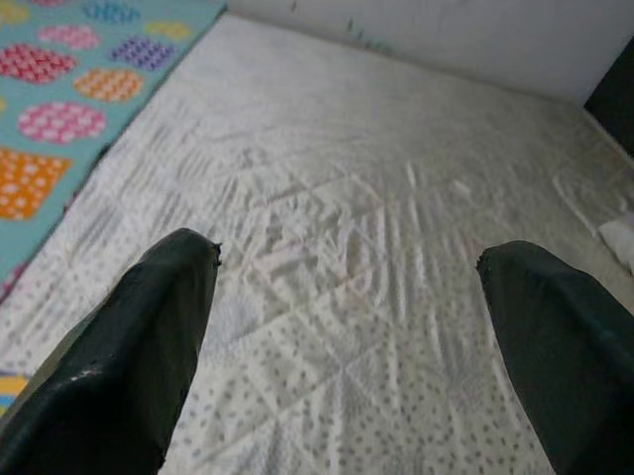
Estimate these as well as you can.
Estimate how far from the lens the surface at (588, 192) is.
~93.3 cm
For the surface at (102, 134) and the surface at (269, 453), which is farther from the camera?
the surface at (102, 134)
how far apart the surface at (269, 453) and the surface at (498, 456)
~24.7 cm
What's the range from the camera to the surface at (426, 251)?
~64.9 cm
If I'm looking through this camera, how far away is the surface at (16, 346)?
~40.8 cm
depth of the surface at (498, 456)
~43.4 cm
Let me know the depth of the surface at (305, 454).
~39.3 cm
